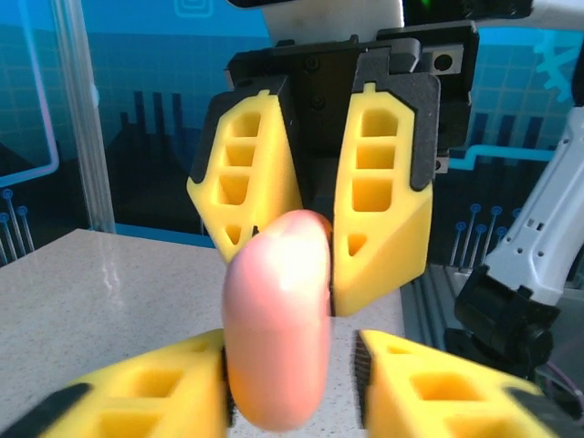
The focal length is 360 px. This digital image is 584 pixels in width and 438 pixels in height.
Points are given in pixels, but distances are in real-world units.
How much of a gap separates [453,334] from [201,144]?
1.659 feet

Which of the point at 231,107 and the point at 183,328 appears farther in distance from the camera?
the point at 183,328

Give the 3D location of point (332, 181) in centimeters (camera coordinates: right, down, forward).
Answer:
(1.9, -1.7, 16.2)

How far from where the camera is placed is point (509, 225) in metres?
0.660

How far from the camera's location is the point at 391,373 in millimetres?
64

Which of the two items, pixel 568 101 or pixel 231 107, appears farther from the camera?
pixel 568 101

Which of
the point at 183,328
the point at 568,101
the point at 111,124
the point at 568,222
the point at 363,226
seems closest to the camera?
the point at 363,226

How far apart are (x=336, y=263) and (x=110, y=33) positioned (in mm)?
806

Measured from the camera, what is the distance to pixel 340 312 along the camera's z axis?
90 mm

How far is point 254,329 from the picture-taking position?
65mm

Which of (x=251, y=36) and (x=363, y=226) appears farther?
(x=251, y=36)

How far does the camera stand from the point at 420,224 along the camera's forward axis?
0.092 m

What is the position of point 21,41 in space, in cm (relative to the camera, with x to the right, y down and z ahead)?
(-47.9, -31.4, 62.4)

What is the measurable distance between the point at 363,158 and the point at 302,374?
6.0cm

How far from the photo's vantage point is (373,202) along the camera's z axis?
99 mm

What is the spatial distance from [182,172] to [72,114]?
0.255m

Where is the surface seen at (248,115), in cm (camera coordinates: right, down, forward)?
(-1.4, -3.4, 11.6)

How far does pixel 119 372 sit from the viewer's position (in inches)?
2.57

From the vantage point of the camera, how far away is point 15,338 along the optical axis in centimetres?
47.1

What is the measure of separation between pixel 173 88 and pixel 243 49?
165 mm

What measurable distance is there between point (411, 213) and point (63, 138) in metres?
0.834

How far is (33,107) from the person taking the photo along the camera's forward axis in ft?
2.163

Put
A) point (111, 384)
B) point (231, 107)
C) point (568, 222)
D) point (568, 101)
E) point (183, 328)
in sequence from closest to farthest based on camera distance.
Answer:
point (111, 384) < point (231, 107) < point (568, 222) < point (183, 328) < point (568, 101)
